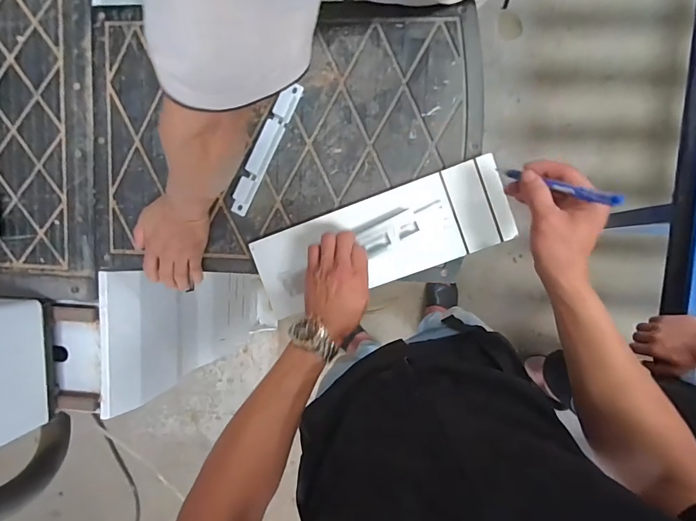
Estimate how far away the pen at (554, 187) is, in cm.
40.4
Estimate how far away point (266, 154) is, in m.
0.558
